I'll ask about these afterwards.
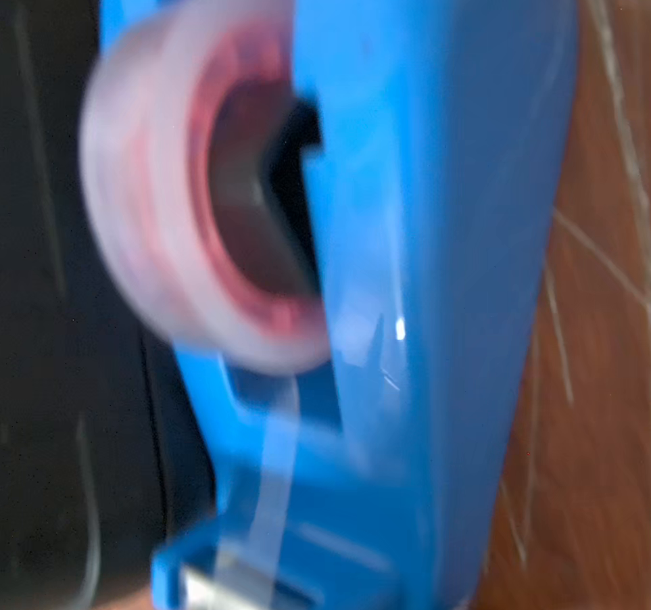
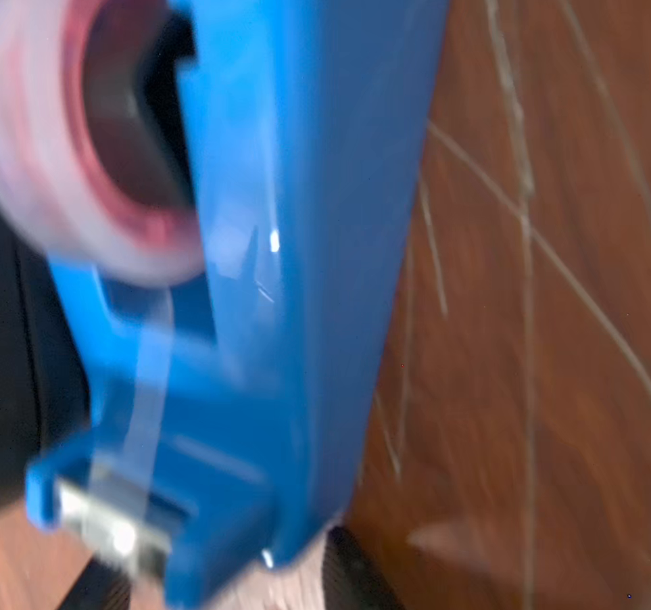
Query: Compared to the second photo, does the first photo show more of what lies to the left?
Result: yes
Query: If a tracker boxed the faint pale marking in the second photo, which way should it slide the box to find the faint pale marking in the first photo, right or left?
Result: right
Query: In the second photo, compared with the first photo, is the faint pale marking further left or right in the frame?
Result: left
